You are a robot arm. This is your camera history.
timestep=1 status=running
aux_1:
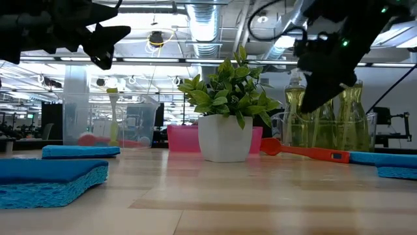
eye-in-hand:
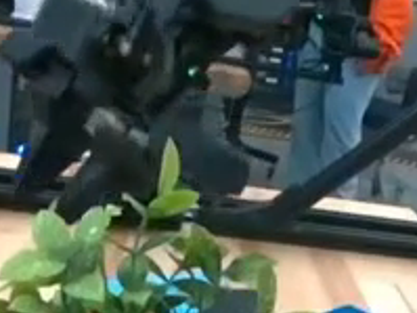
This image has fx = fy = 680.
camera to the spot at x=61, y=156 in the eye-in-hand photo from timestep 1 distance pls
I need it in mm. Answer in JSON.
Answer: {"value_mm": 458}
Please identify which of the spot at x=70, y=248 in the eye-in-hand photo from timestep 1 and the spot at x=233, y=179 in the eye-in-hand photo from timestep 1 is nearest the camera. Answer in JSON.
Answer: {"value": "spot at x=70, y=248 in the eye-in-hand photo from timestep 1"}
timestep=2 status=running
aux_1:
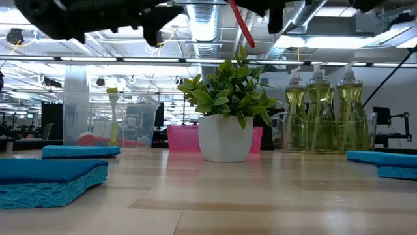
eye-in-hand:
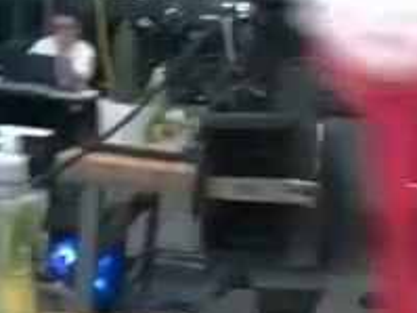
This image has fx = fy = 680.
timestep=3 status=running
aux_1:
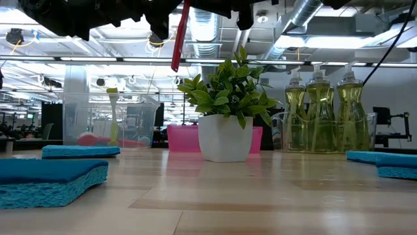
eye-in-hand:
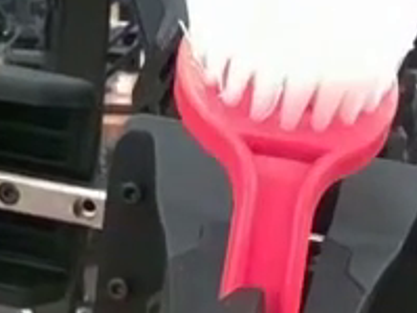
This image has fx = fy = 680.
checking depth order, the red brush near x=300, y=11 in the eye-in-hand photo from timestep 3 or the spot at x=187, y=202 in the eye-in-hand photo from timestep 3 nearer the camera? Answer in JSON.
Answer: {"value": "red brush near x=300, y=11 in the eye-in-hand photo from timestep 3"}
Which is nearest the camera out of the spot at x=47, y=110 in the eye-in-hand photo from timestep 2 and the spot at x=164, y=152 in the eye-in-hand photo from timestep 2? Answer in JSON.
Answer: {"value": "spot at x=164, y=152 in the eye-in-hand photo from timestep 2"}
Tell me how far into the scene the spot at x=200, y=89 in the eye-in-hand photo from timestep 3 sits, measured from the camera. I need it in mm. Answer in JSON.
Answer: {"value_mm": 123}
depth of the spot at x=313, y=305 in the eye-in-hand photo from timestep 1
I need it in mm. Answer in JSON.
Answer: {"value_mm": 571}
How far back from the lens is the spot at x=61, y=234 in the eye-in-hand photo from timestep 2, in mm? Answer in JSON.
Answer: {"value_mm": 2481}
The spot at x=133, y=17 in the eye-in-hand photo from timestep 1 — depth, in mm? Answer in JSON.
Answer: {"value_mm": 420}
